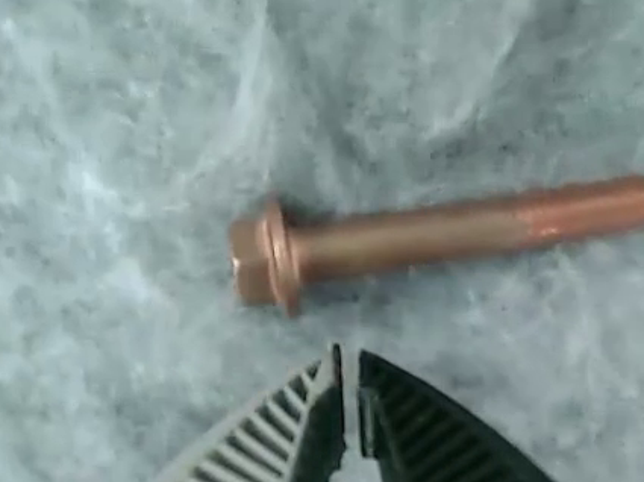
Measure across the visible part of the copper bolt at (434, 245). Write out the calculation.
Physical span ≈ 7.1 cm
Edges: (230, 259), (620, 233)
Span in the image = sqrt((620 - 230)^2 + (259 - 233)^2) = 391 px
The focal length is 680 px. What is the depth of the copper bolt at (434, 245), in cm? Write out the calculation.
Depth = focal length * physical span / span in the image = 680 * 7.1 / 391 = 12.3 cm
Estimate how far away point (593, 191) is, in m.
0.123
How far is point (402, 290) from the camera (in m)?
0.130
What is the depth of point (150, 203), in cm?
12.1
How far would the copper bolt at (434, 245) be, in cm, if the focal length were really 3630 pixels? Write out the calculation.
Depth = focal length * physical span / span in the image = 3630 * 7.1 / 391 = 65.9 cm
